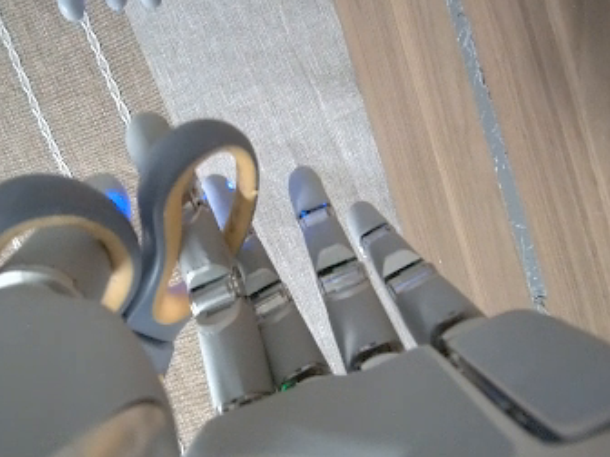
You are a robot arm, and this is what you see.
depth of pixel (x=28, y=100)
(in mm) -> That's 524mm.
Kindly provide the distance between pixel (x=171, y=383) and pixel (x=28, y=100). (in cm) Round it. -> roughly 40cm
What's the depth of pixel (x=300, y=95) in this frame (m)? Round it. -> Roughly 0.55m from the viewpoint.
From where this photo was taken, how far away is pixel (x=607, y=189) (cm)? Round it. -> Its depth is about 21cm.
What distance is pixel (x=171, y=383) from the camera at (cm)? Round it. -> Roughly 52cm from the viewpoint.
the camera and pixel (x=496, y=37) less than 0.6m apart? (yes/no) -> Yes.
